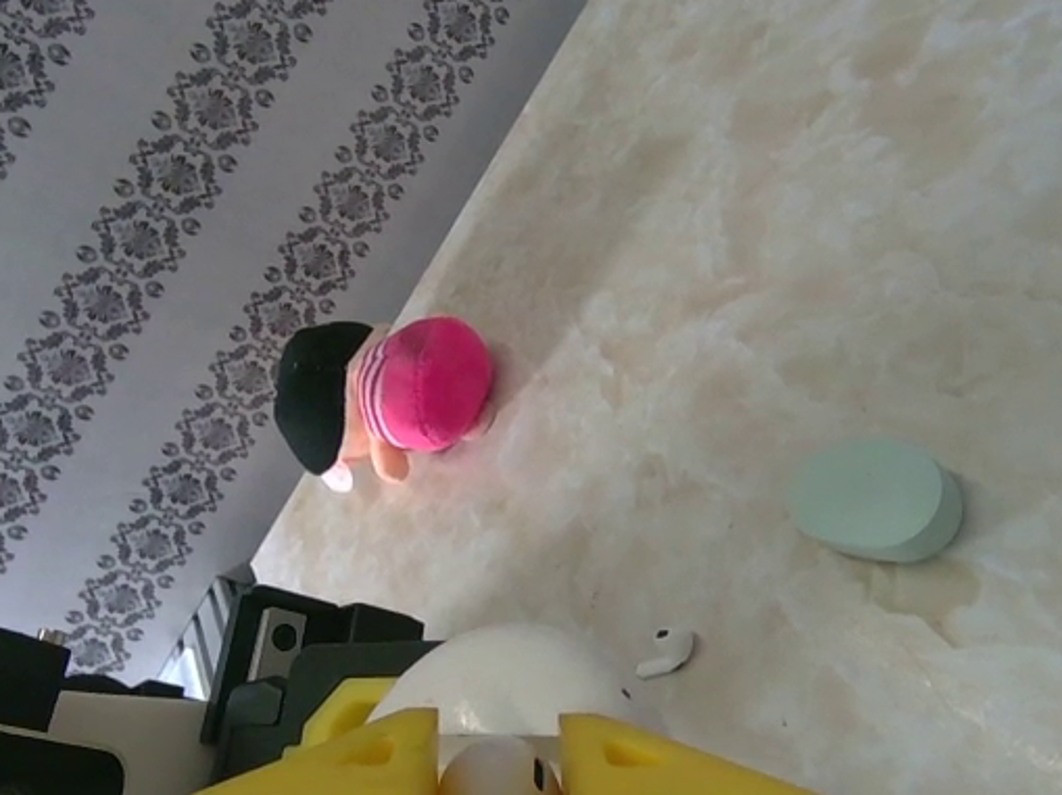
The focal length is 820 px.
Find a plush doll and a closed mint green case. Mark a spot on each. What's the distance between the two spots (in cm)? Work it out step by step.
Plush doll: pixel (389, 395), depth ≈ 52.5 cm
Closed mint green case: pixel (877, 499), depth ≈ 28.8 cm
Offset in the image plane ≈ 20.9 cm
Depth offset = 52.5 − 28.8 = 23.7 cm
Distance = √(offset in the image plane² + depth offset²) = √(20.9² + 23.7²) = 31.6 cm
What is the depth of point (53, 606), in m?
0.721
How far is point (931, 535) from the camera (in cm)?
27.6
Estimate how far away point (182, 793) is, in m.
0.163
